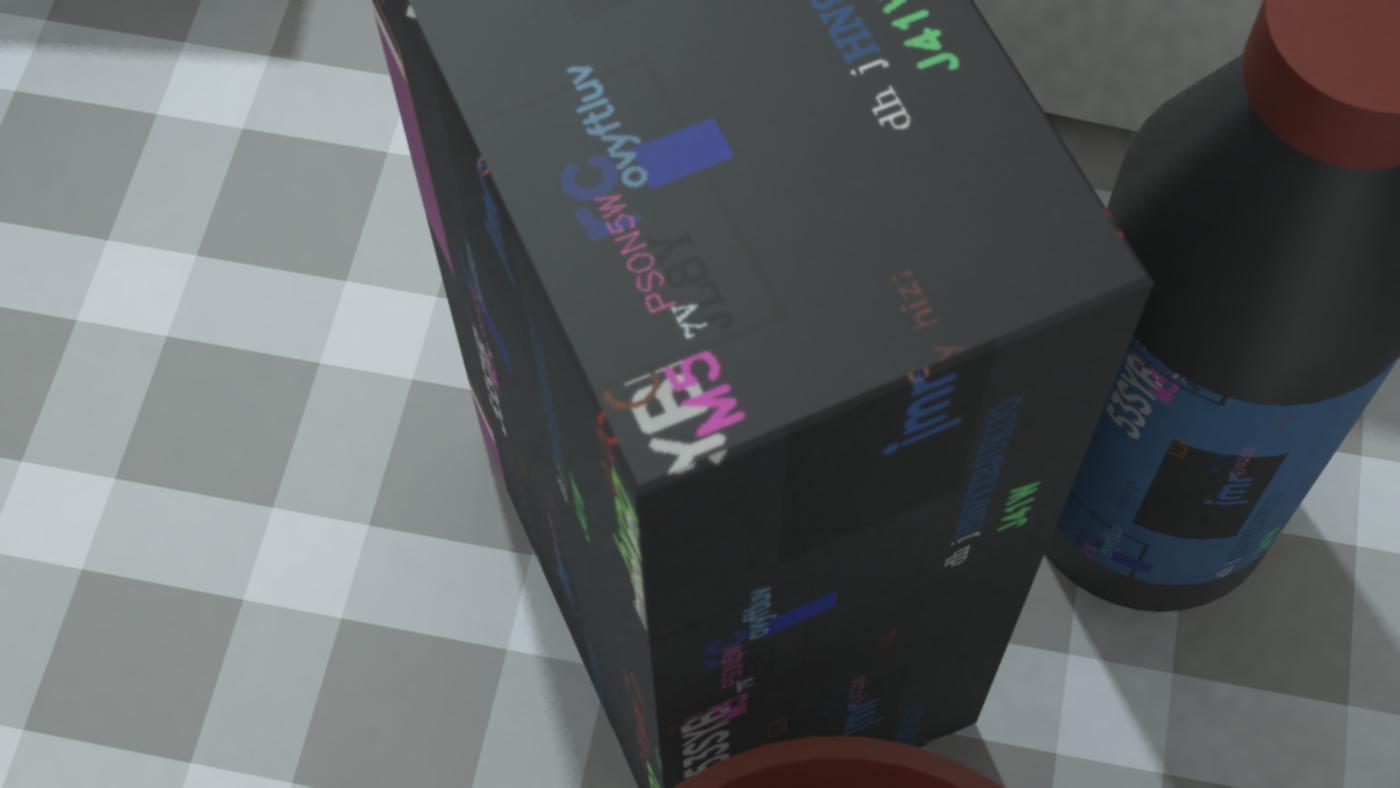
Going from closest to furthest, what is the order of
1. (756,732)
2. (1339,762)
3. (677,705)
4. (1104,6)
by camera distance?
(677,705)
(756,732)
(1339,762)
(1104,6)

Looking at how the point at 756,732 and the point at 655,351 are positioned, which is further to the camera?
the point at 756,732

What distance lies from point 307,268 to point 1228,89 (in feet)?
0.702

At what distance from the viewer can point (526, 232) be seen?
22.1 cm

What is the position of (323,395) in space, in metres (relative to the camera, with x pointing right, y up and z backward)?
(-0.078, 0.000, -0.402)

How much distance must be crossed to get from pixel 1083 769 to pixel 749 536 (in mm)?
159

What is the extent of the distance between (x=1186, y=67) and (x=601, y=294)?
22.1cm

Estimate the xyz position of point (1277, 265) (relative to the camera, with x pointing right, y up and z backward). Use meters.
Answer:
(0.082, 0.018, -0.274)

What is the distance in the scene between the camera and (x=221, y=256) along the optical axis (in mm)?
417

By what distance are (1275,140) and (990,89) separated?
56 mm

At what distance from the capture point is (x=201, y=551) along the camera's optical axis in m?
0.387

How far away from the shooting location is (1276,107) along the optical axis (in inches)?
10.12

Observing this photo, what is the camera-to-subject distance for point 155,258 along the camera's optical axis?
16.43 inches

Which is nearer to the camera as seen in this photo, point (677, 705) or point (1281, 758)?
point (677, 705)

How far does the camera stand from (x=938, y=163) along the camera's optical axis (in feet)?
0.737

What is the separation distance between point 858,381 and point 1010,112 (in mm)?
40

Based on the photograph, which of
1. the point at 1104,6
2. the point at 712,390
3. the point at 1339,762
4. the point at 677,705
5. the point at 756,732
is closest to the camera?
the point at 712,390

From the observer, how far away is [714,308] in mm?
216

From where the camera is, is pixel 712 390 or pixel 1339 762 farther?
pixel 1339 762

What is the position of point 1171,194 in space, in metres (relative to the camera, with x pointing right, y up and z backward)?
(0.069, 0.029, -0.283)

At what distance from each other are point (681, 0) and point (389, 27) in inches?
1.85

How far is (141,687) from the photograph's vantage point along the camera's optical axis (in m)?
0.374

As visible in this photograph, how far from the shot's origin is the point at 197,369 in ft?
1.329
